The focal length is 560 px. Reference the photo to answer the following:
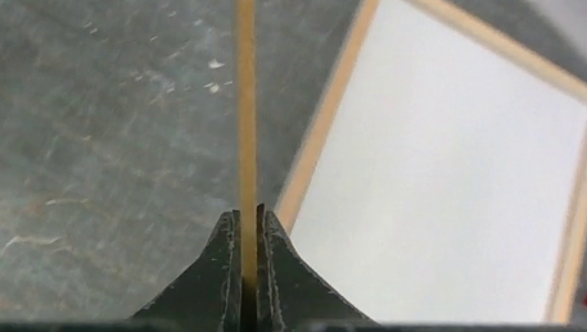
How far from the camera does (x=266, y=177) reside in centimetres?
53.5

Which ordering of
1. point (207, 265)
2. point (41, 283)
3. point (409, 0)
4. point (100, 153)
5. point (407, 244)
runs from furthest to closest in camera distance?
point (409, 0) > point (407, 244) > point (100, 153) > point (41, 283) > point (207, 265)

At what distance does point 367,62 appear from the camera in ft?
1.962

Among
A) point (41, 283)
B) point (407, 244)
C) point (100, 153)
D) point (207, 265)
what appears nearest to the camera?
point (207, 265)

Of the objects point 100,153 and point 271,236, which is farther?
point 100,153

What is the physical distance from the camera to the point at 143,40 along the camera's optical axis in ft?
1.703

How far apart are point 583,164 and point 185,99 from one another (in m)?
0.462

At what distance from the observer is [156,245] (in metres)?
0.488

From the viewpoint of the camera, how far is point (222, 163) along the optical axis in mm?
523

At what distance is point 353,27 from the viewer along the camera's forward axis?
0.597 m

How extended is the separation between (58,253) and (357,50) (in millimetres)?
357

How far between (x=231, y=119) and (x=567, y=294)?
403mm

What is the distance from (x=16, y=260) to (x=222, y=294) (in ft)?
1.391

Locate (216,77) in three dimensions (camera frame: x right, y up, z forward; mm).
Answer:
(-76, 86, 537)

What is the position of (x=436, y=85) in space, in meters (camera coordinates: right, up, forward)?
(0.156, 0.089, 0.623)

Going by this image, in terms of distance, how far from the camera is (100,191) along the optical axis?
1.573 ft

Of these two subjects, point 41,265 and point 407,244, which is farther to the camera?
point 407,244

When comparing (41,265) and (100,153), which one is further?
(100,153)

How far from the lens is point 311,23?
0.585m

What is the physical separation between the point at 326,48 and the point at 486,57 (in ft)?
0.652

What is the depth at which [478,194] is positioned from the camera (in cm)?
61.4

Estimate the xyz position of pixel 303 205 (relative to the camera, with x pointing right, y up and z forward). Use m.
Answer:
(0.009, -0.038, 0.543)

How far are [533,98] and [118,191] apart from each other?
1.580 ft
